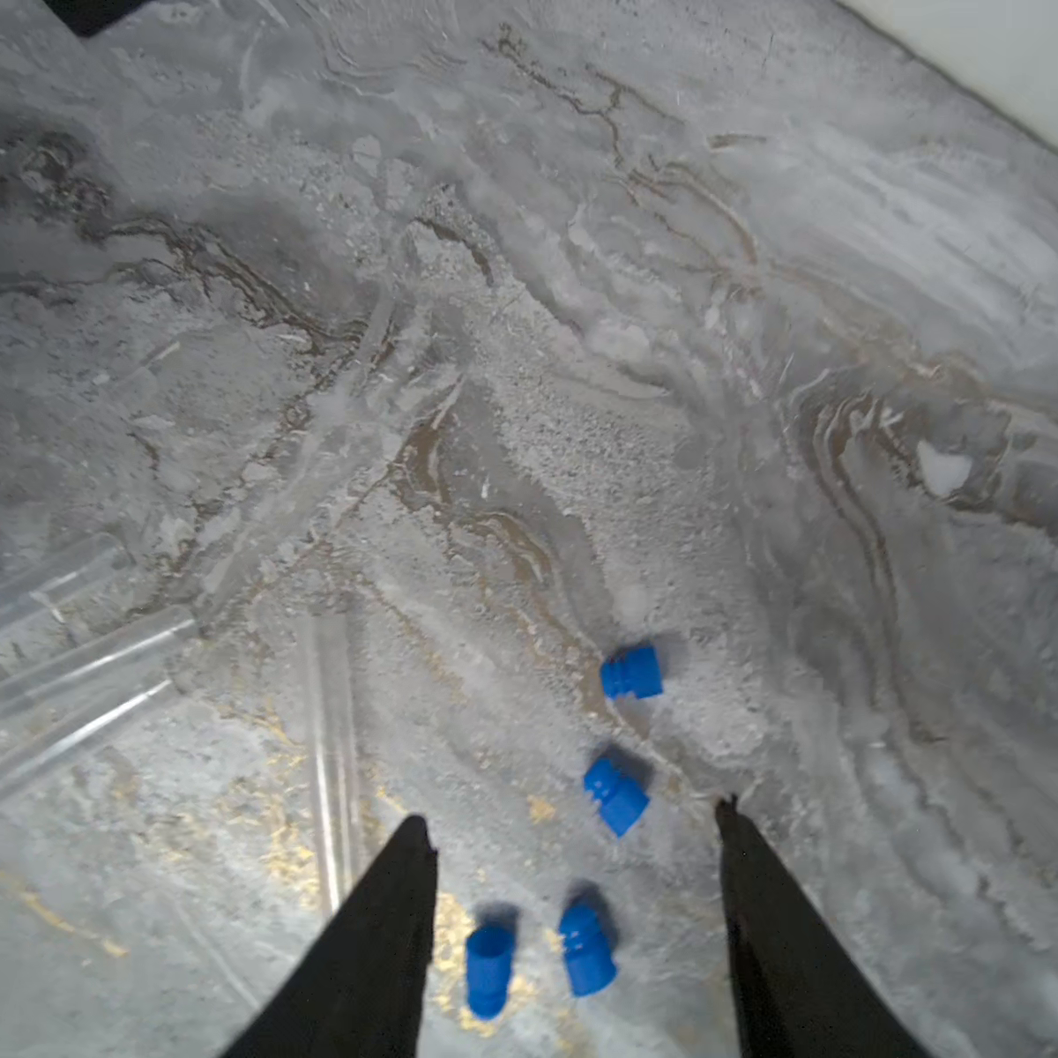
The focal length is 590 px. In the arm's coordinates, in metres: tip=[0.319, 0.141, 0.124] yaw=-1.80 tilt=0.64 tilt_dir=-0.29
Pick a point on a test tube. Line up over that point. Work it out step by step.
Test tube: pixel (32, 592)
Where the gripper would land: (572, 733)
Error right in the image ≈ -0.191 m
Error up in the image ≈ 0.043 m
Image right, in the arm's axes = (cos(yaw), sin(yaw)) = (cos(-1.80), sin(-1.80)) = (-0.227, -0.974)
Image up, in the arm's axes = (-sin(yaw), cos(yaw)) = (0.974, -0.227)
Move = error right × image right + error up × image up = -0.191 × (-0.227, -0.974) + 0.043 × (0.974, -0.227) = (0.085, 0.176) m
New position = tip + move = (0.319, 0.141) + (0.085, 0.176) = (0.404, 0.317) m
Length of the move = √(0.085² + 0.176²) = 0.195 m
Lined up before moving (within 0.02 m)? 0.195 ≥ 0.02, so no
